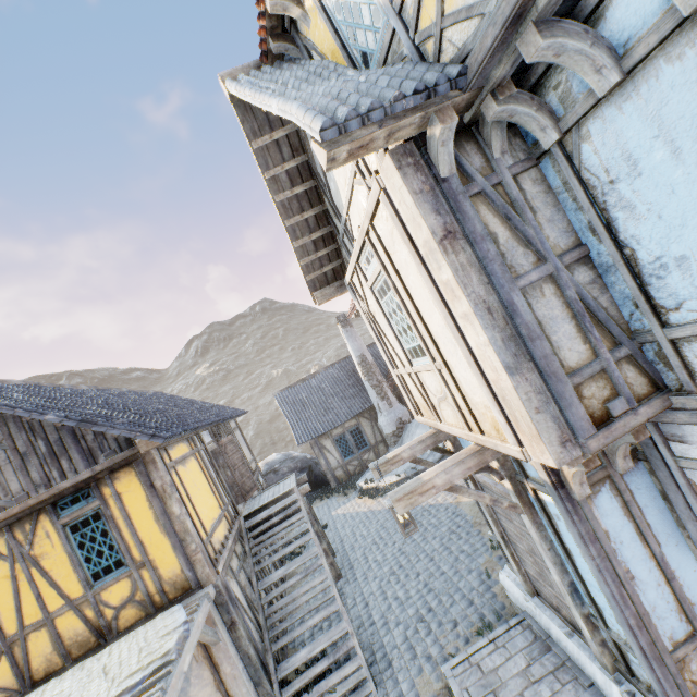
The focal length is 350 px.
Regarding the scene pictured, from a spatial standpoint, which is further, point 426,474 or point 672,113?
point 426,474

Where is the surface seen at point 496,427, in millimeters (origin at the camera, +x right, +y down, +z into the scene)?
(1509, 808, 3564)

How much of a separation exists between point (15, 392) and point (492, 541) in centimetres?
1136

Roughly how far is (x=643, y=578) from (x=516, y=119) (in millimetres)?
4387

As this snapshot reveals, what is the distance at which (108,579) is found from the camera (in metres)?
6.49

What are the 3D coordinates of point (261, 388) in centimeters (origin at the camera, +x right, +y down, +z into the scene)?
(-1879, 863, 7562)

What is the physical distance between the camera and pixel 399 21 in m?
2.91

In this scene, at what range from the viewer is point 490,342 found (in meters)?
2.89

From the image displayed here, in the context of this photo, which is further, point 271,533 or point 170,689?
point 271,533

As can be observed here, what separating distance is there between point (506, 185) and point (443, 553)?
9251mm

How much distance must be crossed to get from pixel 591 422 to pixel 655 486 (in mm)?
1457

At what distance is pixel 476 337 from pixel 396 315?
186 centimetres

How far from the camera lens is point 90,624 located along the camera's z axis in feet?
20.7

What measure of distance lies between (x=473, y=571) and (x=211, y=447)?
816 cm

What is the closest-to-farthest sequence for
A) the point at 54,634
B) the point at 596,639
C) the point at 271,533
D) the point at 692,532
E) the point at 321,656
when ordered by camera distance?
the point at 692,532 < the point at 596,639 < the point at 54,634 < the point at 321,656 < the point at 271,533

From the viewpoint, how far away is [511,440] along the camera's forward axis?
3291mm

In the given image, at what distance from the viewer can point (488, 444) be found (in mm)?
3834

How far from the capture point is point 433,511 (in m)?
11.5

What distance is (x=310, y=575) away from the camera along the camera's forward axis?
37.5 ft

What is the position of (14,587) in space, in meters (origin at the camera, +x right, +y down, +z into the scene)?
(-5.94, 4.25, 6.20)

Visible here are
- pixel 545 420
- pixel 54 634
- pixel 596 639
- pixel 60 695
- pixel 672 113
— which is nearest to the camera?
pixel 672 113

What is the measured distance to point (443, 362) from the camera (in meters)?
3.96
